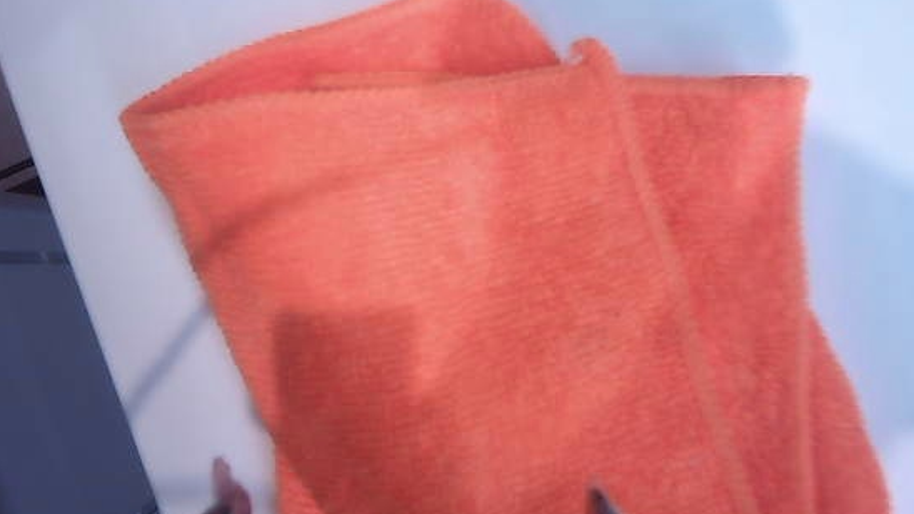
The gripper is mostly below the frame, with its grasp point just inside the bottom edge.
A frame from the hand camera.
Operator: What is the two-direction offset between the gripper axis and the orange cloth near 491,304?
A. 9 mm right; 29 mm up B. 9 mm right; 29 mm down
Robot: B
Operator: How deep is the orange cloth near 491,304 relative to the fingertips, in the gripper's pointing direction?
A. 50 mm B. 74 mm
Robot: B
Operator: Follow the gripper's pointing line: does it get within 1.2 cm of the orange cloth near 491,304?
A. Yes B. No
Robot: B
